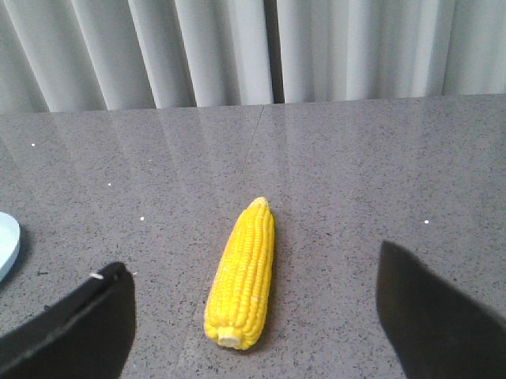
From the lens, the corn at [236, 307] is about 0.310 m away.
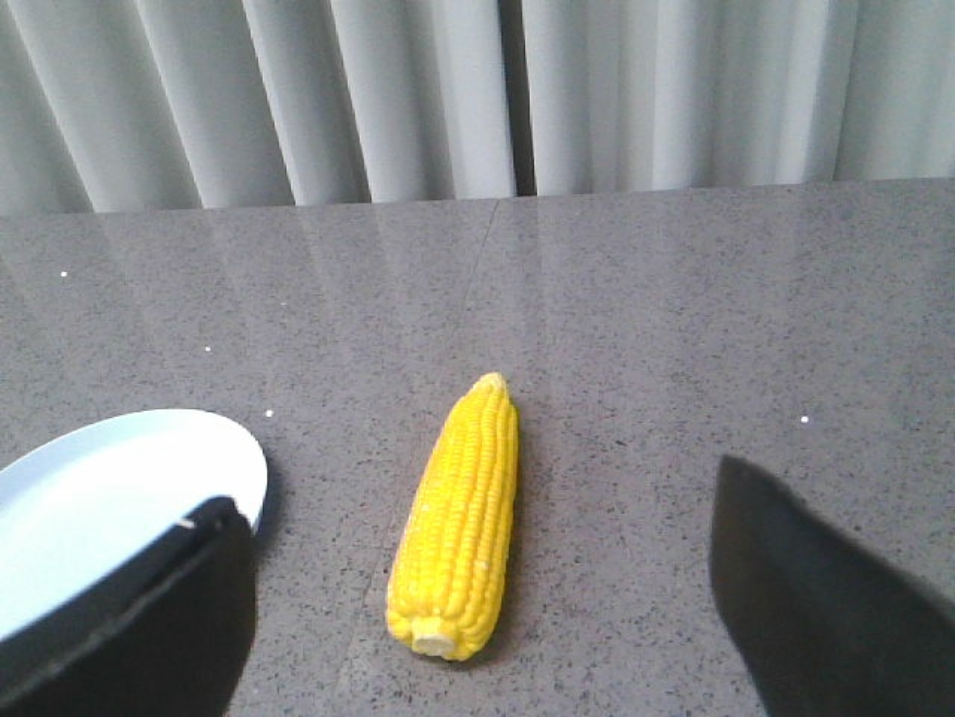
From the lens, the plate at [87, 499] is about 0.442 m away.
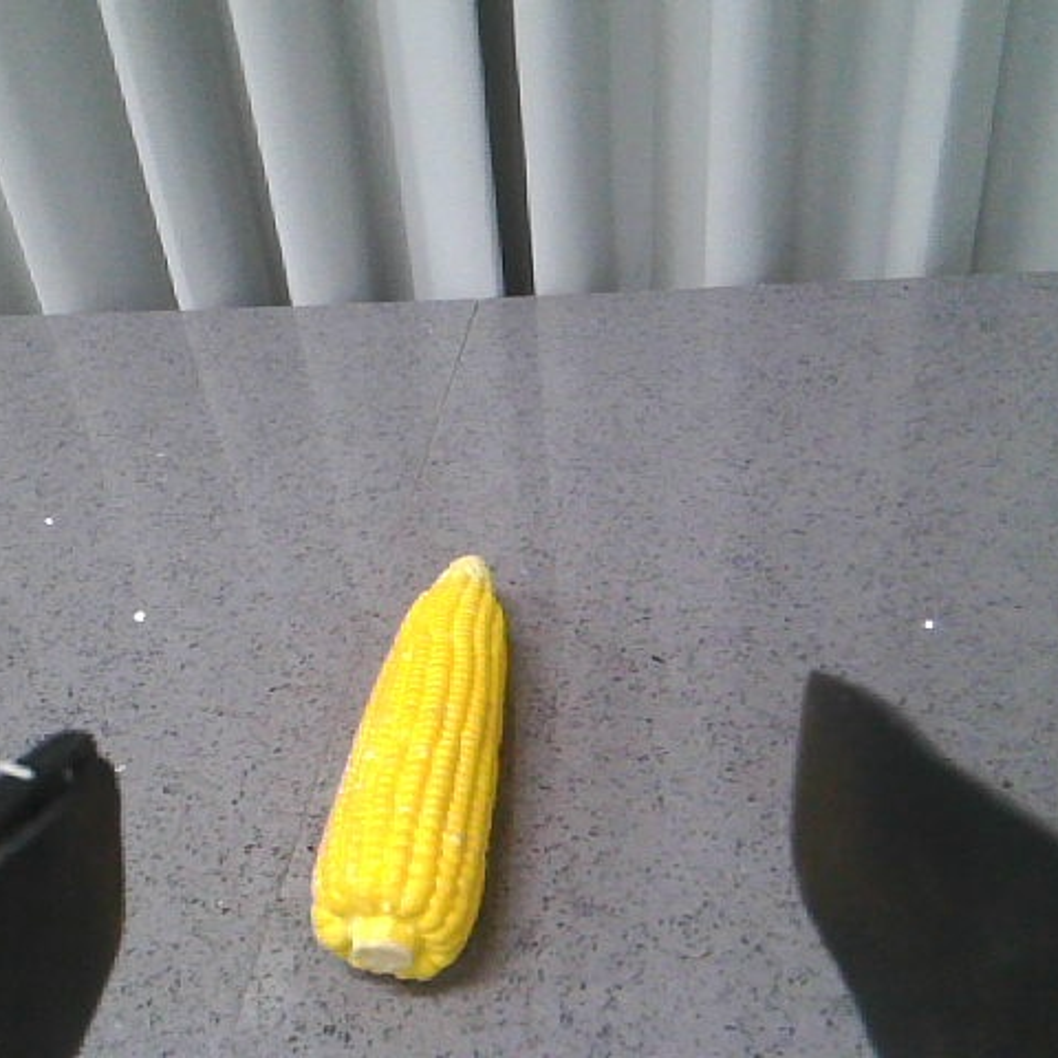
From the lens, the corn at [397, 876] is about 0.308 m away.
